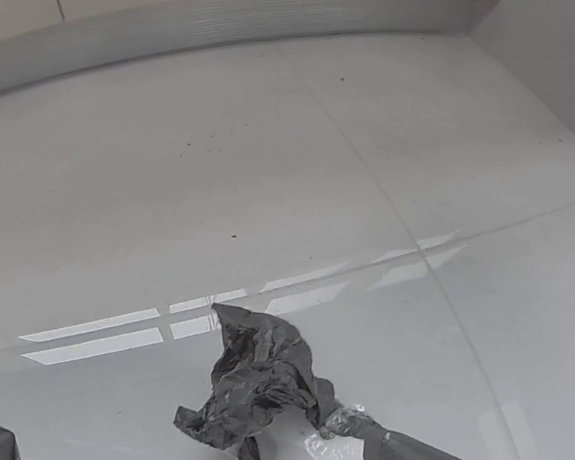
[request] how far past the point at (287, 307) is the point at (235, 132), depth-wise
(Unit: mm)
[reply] 129 millimetres
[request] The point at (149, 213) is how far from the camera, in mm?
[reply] 371 millimetres
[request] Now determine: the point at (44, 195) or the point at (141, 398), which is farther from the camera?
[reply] the point at (44, 195)
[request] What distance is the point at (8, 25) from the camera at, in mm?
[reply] 363 millimetres
